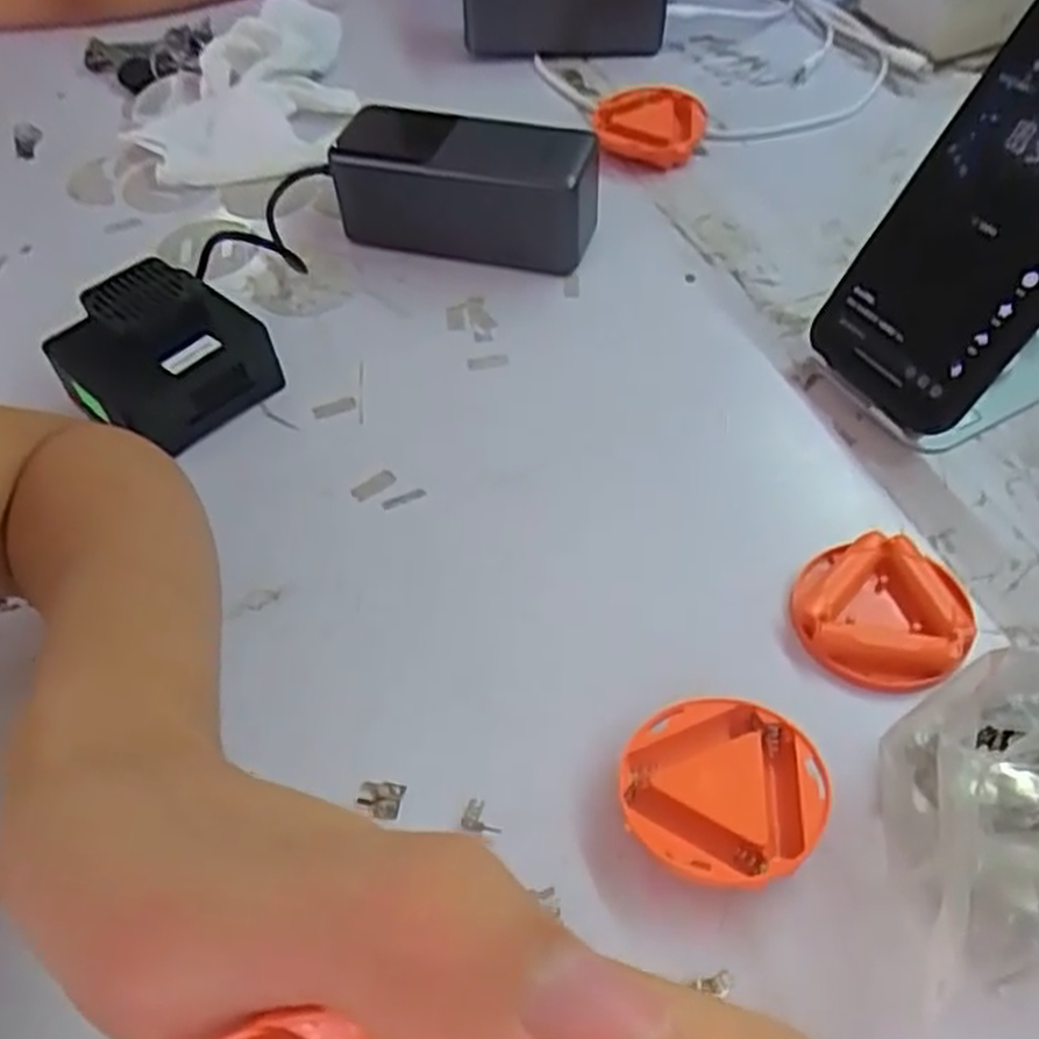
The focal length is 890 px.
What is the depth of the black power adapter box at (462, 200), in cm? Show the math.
Opposite edges: (329, 174), (598, 205)
Real size: about 14.0 cm
Apparent size = sqrt((598 - 329)^2 + (205 - 174)^2) = 271 px
Distance = focal length * real size / apparent size = 890 * 14.0 / 271 = 46.0 cm
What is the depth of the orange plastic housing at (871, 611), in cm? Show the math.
Opposite edges: (787, 611), (973, 611)
Real size: about 6.9 cm
Apparent size = 973 - 787 = 186 px
Distance = focal length * real size / apparent size = 890 * 6.9 / 186 = 33.0 cm
